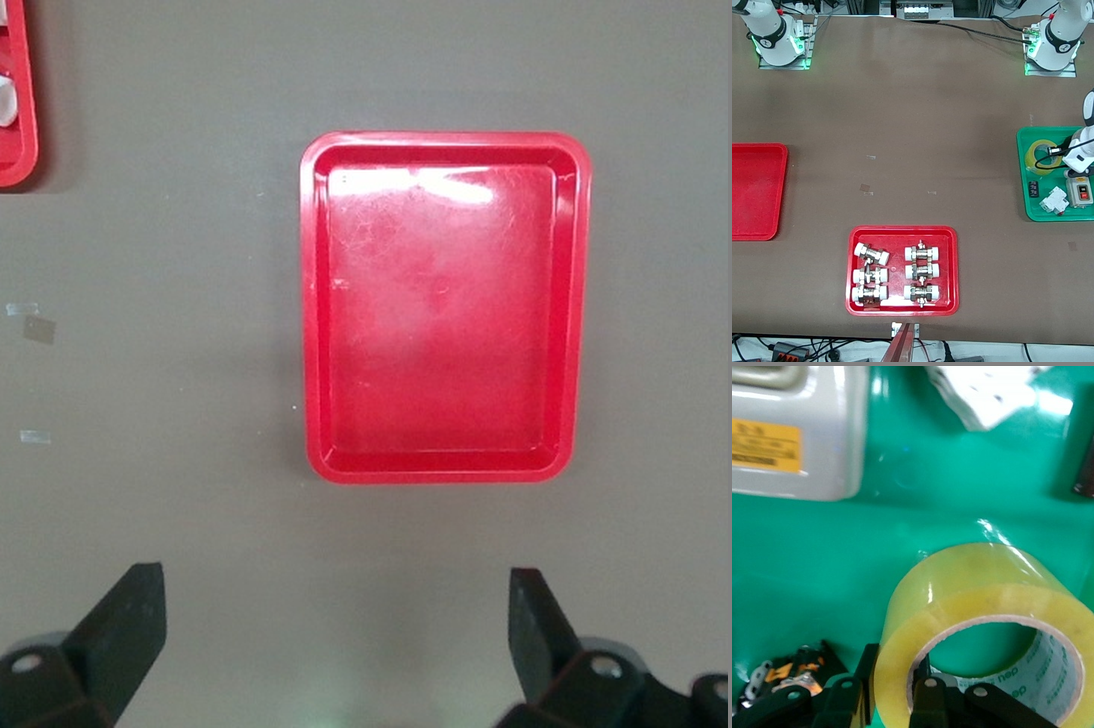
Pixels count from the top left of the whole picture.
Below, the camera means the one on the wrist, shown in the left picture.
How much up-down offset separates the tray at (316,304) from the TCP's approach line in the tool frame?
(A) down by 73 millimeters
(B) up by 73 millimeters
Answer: B
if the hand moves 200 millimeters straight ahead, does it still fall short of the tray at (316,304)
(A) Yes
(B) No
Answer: A
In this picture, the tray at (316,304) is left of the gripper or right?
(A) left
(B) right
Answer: A
